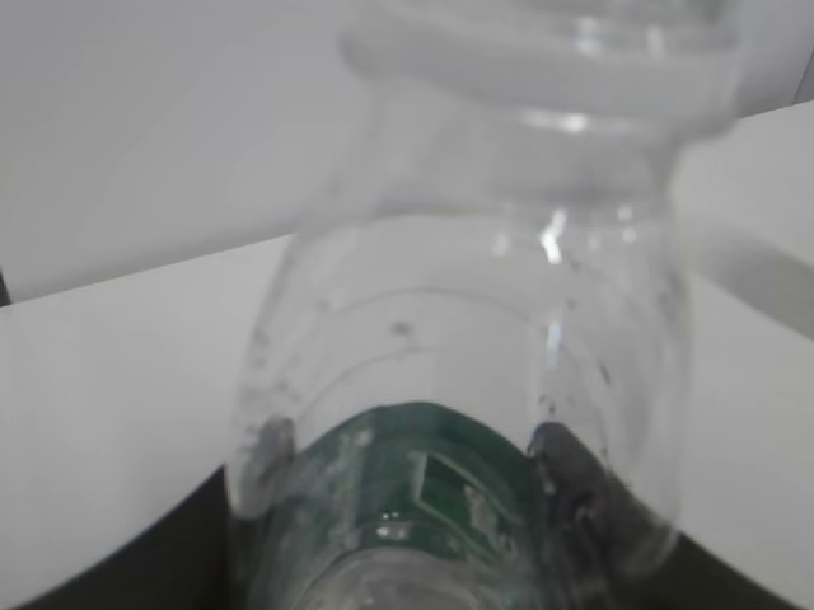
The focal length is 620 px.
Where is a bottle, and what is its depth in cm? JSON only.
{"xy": [427, 304], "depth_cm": 29.7}
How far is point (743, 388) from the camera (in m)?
0.259
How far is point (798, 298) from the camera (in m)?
0.320
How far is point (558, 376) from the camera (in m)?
0.267
